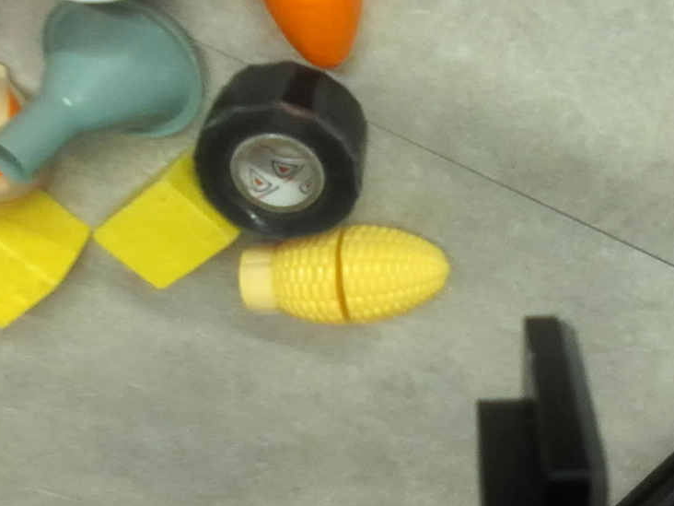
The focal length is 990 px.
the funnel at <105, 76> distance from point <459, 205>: 131 mm
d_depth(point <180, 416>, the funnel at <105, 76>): 137 mm
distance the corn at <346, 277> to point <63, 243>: 112 mm
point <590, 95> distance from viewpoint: 341 mm
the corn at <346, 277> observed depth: 366 mm
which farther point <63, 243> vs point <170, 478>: Point <170, 478>
